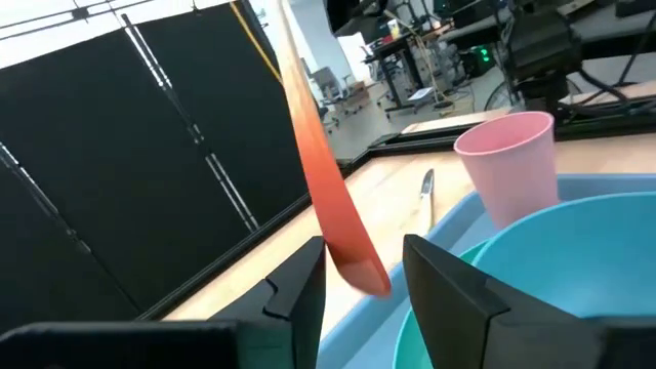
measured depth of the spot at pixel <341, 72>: 4931 millimeters
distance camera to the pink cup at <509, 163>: 268 millimeters
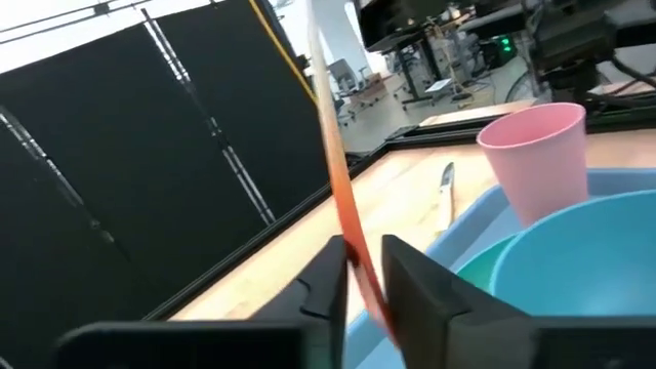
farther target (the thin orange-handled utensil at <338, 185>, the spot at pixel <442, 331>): the thin orange-handled utensil at <338, 185>
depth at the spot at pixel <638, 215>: 187 millimeters
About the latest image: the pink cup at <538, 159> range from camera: 259 millimeters
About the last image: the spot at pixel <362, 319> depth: 290 millimeters
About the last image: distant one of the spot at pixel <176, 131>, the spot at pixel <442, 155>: the spot at pixel <176, 131>
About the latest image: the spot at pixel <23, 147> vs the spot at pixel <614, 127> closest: the spot at pixel <614, 127>
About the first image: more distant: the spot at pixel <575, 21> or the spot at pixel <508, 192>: the spot at pixel <575, 21>
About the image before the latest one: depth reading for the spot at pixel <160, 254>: 2061 millimeters
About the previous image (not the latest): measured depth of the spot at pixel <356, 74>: 5038 millimeters
